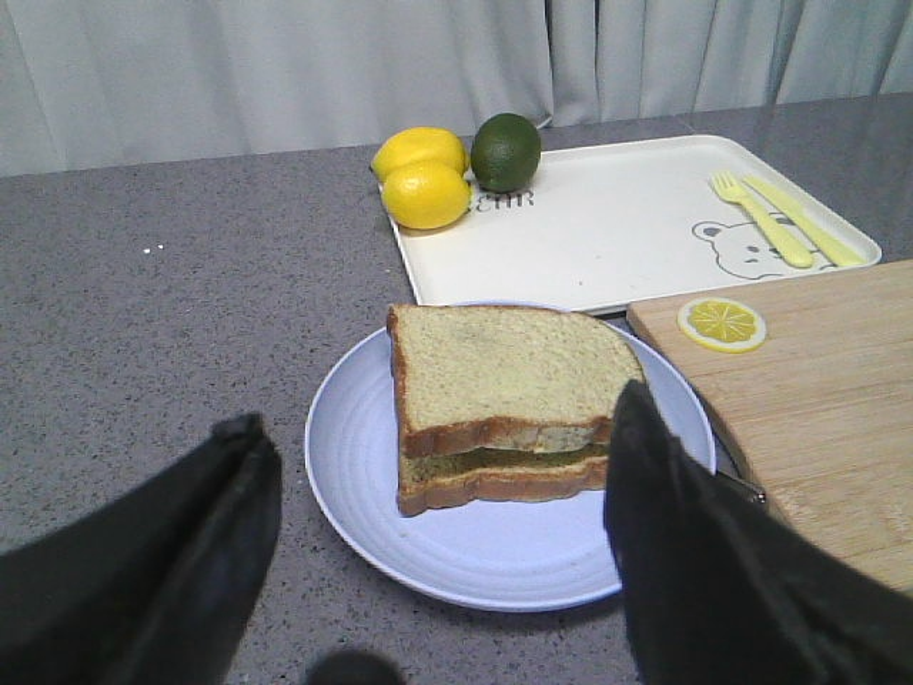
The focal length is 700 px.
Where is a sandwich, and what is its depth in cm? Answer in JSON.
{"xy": [508, 388], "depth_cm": 36.9}
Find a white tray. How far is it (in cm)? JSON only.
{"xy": [622, 224], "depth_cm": 62.4}
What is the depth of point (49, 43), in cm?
64.4
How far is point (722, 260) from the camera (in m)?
0.572
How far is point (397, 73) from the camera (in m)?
0.739
